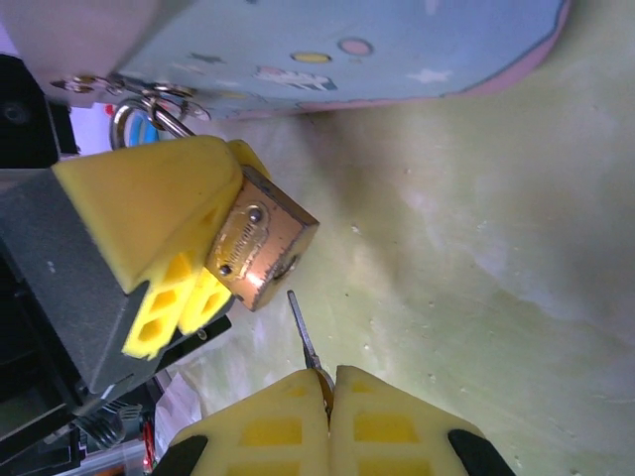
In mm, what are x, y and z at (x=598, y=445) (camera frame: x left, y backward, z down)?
(-48, -66, 36)

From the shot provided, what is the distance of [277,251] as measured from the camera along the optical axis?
0.093 metres

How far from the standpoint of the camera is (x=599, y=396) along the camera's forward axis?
0.215ft

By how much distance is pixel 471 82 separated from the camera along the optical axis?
78 millimetres

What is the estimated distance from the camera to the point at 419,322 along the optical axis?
9.9 cm

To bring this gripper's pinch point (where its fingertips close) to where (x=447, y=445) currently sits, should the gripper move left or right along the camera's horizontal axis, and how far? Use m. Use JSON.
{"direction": "right", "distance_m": 0.018}

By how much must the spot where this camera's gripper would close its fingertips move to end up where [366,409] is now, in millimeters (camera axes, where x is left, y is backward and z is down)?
(-7, 21, -5)

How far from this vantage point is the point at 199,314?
0.407ft

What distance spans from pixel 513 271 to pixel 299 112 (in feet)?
0.296

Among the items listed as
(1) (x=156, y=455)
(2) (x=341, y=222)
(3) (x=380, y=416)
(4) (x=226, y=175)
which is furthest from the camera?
(1) (x=156, y=455)

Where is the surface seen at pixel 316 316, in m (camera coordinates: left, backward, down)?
(0.002, -0.140, 0.028)

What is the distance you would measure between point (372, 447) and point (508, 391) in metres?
0.037

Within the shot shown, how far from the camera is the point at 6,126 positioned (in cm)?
13.5

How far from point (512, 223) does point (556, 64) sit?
30 millimetres

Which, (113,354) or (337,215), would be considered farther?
(337,215)

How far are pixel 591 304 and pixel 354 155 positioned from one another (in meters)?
0.073

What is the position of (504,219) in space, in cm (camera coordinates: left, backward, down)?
(-3.7, -7.8, -0.4)

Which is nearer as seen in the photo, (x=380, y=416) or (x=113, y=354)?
(x=380, y=416)

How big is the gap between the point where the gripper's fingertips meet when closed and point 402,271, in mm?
36

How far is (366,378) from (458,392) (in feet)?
0.079

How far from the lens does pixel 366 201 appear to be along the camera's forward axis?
11.4cm

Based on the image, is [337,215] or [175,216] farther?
[337,215]

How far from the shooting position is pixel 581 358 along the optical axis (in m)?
0.068

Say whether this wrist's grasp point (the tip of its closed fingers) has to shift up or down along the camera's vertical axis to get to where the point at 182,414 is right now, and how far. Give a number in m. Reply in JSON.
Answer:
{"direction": "down", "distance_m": 0.102}

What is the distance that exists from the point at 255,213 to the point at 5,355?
81mm

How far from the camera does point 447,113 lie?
0.088 metres

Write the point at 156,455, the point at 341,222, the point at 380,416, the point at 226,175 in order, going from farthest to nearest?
the point at 156,455, the point at 341,222, the point at 226,175, the point at 380,416
